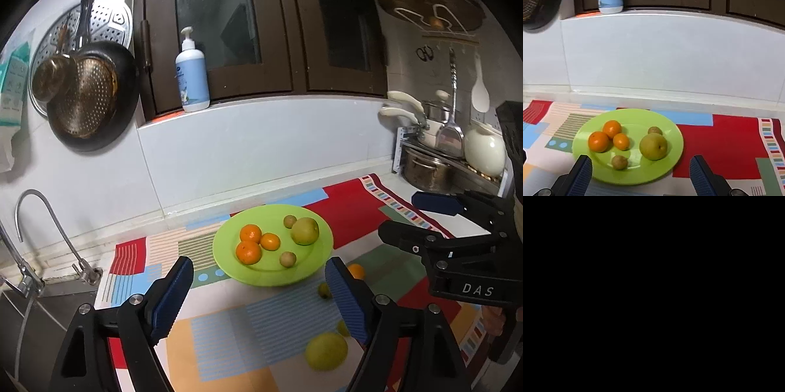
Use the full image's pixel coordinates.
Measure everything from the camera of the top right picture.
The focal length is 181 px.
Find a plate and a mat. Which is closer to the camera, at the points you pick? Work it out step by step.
Plate: pixel (667, 165), depth ≈ 29.5 cm
Mat: pixel (719, 141), depth ≈ 35.7 cm
Compare the depths: 29.5 < 35.7
Closer to the camera: plate
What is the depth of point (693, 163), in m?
0.109
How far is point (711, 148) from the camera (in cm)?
34.5
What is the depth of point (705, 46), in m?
0.368
